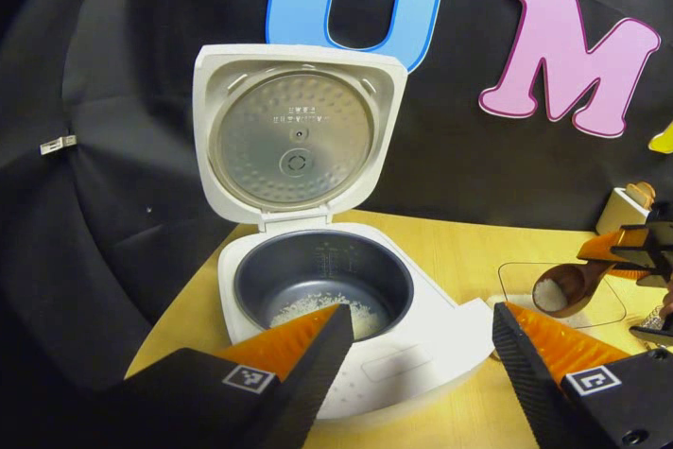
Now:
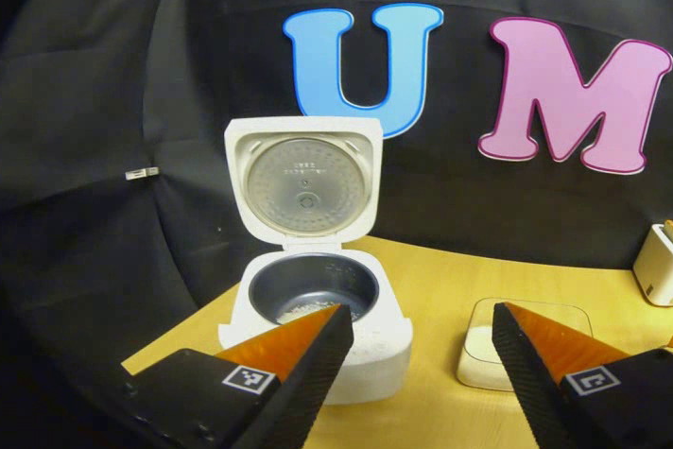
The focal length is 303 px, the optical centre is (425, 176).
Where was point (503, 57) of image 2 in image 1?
[519, 13]
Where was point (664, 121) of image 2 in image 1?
[644, 93]
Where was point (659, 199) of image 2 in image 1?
[623, 164]
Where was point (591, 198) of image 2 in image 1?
[568, 160]
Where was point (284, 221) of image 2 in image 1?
[261, 191]
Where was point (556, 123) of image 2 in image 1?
[557, 83]
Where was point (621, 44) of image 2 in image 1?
[622, 21]
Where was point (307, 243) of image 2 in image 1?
[290, 218]
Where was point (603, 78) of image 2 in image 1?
[604, 47]
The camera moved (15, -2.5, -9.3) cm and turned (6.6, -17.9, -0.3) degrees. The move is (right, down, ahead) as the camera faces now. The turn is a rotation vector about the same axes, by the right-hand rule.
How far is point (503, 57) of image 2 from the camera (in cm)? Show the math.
In image 1: (519, 13)
Lens distortion: too large to triangulate
Estimated depth ≈ 48.7 cm
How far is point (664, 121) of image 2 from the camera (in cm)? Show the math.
In image 1: (644, 93)
Lens distortion: too large to triangulate
Estimated depth ≈ 45.8 cm
